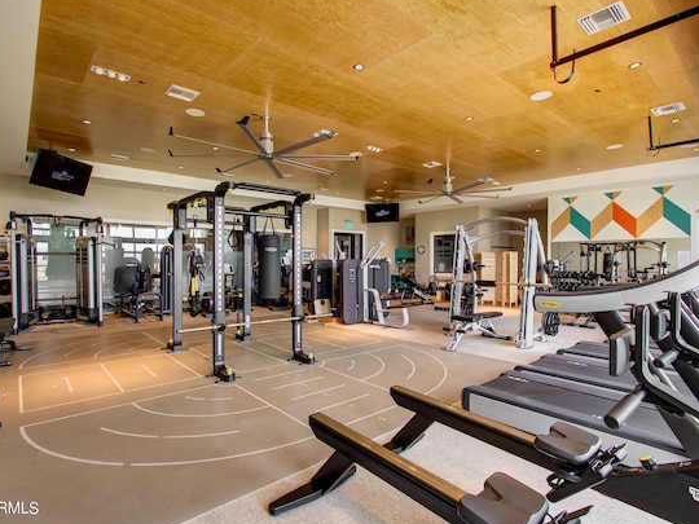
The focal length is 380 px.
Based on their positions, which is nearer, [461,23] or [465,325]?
[461,23]

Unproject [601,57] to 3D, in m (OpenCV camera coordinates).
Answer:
(2.57, -2.09, 3.80)

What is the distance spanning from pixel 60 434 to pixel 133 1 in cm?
340

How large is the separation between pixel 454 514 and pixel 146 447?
2275 mm

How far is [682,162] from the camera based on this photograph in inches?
307

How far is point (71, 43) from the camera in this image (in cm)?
363

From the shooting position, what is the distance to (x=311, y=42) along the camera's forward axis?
141 inches

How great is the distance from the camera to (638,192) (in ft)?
29.3

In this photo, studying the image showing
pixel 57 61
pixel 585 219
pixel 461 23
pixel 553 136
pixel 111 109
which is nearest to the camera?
pixel 461 23

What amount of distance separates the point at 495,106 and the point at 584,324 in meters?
5.06

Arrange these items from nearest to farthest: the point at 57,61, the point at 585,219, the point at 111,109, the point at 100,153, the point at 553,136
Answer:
the point at 57,61 → the point at 111,109 → the point at 553,136 → the point at 100,153 → the point at 585,219

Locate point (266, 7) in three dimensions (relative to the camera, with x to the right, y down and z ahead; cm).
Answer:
(-67, -206, 308)

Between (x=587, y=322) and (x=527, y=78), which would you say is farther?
(x=587, y=322)

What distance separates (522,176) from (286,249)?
7.15m

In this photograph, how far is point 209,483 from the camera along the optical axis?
2.29 metres

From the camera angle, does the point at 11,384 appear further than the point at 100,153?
No

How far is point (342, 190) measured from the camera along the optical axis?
38.5ft

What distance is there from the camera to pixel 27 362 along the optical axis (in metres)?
5.03

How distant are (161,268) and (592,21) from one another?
28.2 feet

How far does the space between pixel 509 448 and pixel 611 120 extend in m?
5.69

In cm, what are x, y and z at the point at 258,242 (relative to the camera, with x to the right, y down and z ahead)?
(-147, -32, 624)

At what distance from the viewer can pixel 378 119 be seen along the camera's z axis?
5617 millimetres

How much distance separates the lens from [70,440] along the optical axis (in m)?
2.86
